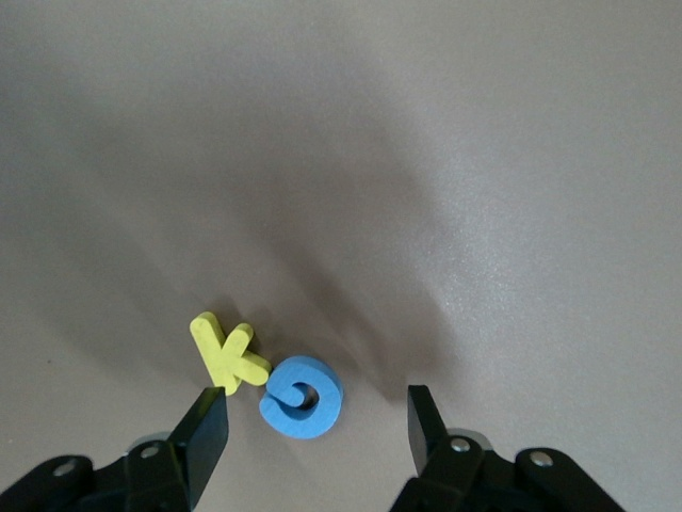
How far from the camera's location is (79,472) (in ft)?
0.339

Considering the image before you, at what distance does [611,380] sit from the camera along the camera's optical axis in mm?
161

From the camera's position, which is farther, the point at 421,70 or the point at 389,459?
the point at 389,459

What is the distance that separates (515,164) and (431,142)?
0.032 m

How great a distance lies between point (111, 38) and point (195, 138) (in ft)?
0.154

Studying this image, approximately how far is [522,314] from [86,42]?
19.3cm

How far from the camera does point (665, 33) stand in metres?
0.142

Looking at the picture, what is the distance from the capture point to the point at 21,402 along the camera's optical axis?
0.173m

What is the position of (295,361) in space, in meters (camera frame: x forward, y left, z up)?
(0.157, 0.018, -0.039)

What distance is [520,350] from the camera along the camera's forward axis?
16.1cm

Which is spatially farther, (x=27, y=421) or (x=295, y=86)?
(x=27, y=421)

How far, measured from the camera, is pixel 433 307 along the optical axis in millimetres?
160

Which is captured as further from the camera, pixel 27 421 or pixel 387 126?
pixel 27 421

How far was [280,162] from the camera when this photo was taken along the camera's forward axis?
0.507 ft

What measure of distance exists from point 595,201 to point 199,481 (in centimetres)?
16.6

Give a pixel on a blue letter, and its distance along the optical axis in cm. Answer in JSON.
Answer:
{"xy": [302, 397], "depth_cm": 15.8}

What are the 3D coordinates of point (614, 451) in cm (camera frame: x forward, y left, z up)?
(16.6, -11.0, -7.9)

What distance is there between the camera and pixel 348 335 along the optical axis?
163mm
